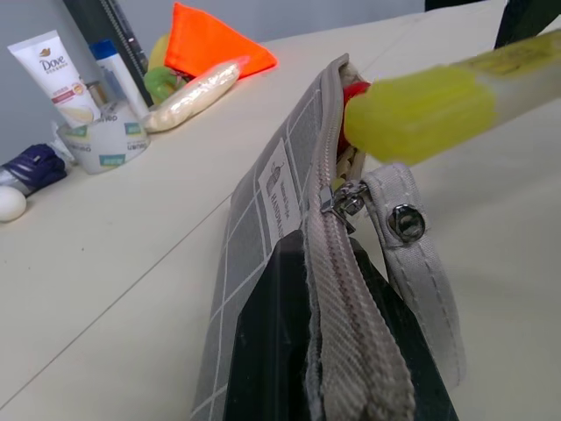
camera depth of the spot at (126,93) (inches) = 21.3
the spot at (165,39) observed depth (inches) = 23.3
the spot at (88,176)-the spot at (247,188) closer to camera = spot at (247,188)
